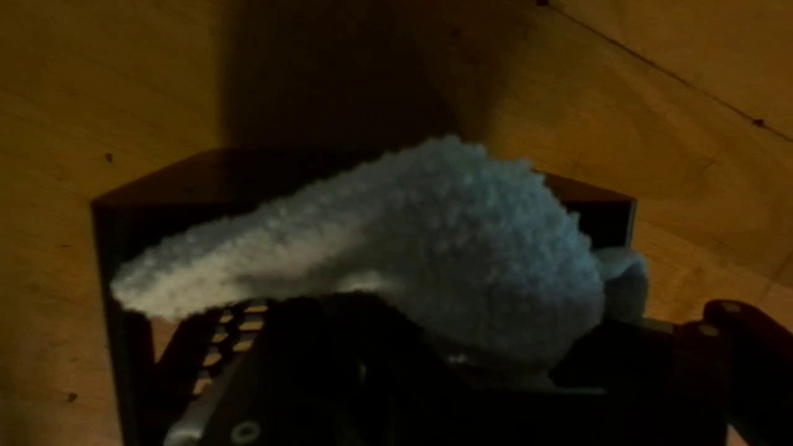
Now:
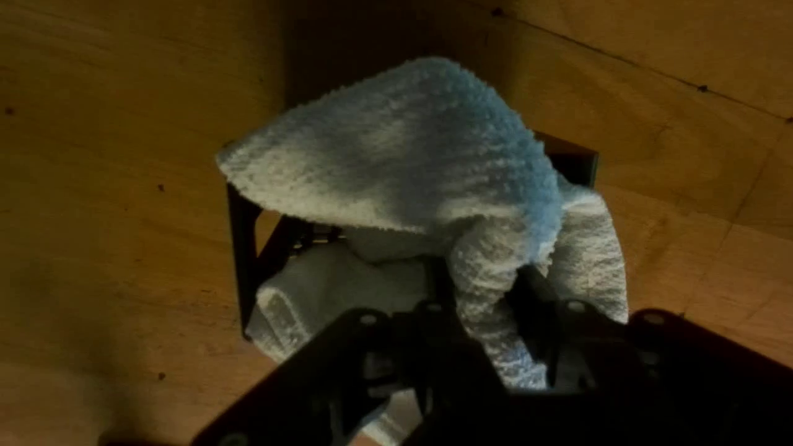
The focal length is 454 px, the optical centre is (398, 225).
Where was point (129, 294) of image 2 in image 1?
[47, 288]
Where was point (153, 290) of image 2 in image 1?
[79, 286]
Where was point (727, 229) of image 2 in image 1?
[766, 288]
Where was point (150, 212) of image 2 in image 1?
[89, 186]
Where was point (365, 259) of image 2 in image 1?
moved
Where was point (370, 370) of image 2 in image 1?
on the gripper
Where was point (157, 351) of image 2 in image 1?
[72, 364]
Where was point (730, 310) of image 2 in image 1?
hidden
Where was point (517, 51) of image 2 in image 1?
[559, 50]
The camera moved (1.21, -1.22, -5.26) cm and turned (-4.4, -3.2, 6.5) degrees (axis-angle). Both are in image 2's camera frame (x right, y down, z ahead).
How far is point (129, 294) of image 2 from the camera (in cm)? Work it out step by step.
Same point in image 1: (47, 288)
Lens distortion: small
With the camera's turn undone = (47, 288) rotated by (4.4, 3.2, -6.5) degrees = (96, 287)
Disparity in x = 96 - 129 = -33 px
Pixels from centre = 96 - 398 = -302 px
Depth = (focal length · move right - pixels from centre · move ahead) / disparity = (454 · 1.21 - (-302) · (-5.26)) / (-33) = (549.34 - 1588.52) / (-33) = -1039.18 / (-33) = 31.5 cm
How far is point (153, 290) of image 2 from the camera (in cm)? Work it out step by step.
Same point in image 1: (79, 286)
Lens distortion: small
With the camera's turn undone = (79, 286) rotated by (4.4, 3.2, -6.5) degrees = (125, 282)
Disparity in x = 125 - 153 = -28 px
Pixels from centre = 125 - 398 = -273 px
Depth = (focal length · move right - pixels from centre · move ahead) / disparity = (454 · 1.21 - (-273) · (-5.26)) / (-28) = (549.34 - 1435.98) / (-28) = -886.64 / (-28) = 31.7 cm
